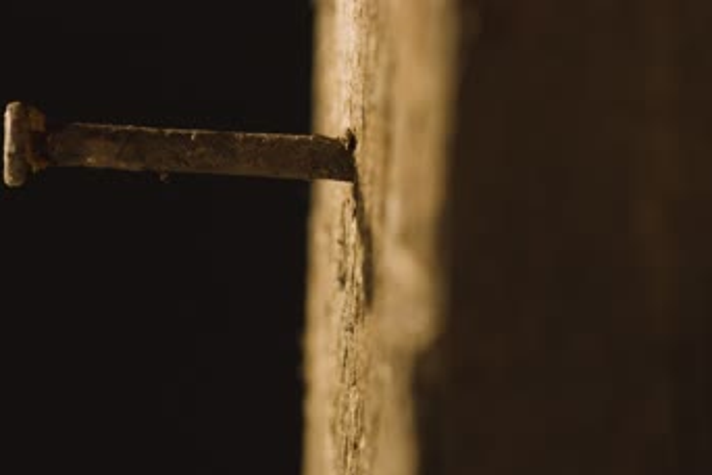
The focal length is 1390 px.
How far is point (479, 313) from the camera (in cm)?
11.9
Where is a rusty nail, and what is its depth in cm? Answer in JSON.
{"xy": [167, 148], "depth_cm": 14.9}
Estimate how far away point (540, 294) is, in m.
0.119
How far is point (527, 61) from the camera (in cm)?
11.8
